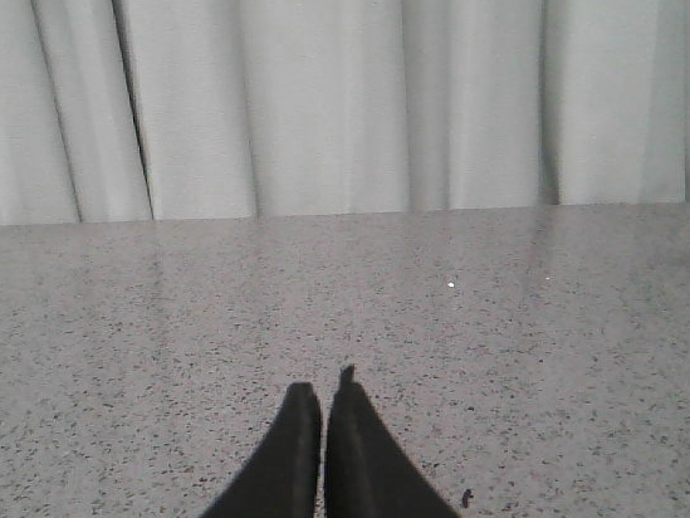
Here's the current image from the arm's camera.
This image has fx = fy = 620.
how much deeper in the frame is the spot at column 534, row 296 than the spot at column 94, row 459
by 158mm
Determine the distance from the spot at column 443, row 27 to the spot at column 338, row 409.
About 563mm.
Depth reading at the spot at column 568, row 421?
Roughly 297mm.
From the camera, how far is the spot at column 443, row 27?
I'd say 597mm.
What's the distance to the spot at column 412, row 76 from the camera position?
The spot at column 412, row 76 sits about 620mm away.
How far would I have to move to get from the spot at column 412, row 76 to the spot at column 94, row 459 in a straight line?
About 473mm, straight-line.
